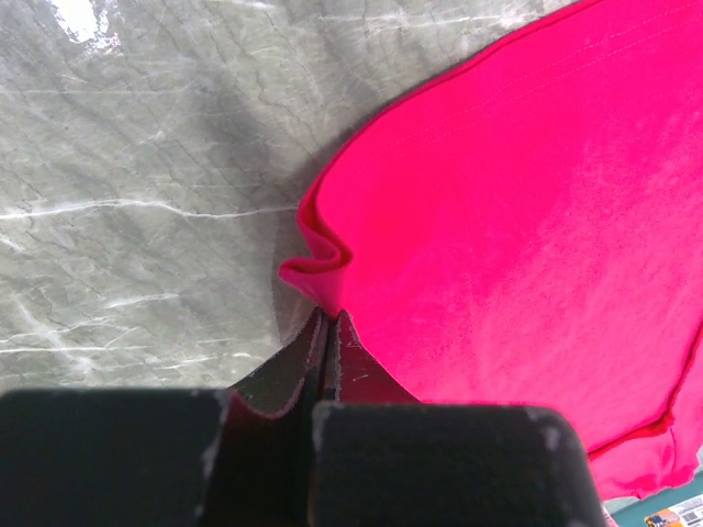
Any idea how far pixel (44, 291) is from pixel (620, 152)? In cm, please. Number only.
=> 25
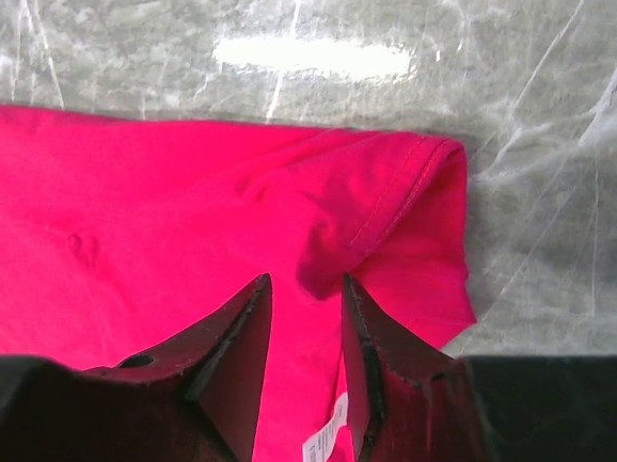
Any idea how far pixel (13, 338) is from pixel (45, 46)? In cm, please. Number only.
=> 27
